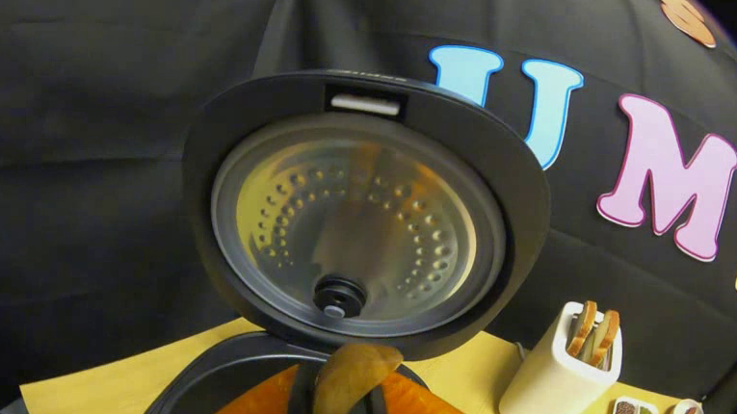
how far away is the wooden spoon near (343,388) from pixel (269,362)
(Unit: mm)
147 mm.
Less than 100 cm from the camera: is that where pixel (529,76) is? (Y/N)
Y.
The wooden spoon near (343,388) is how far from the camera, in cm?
10.1 cm.
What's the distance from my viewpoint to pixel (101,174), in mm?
582 mm.
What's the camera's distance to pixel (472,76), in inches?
23.4 in.
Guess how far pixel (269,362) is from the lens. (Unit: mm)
214 mm.
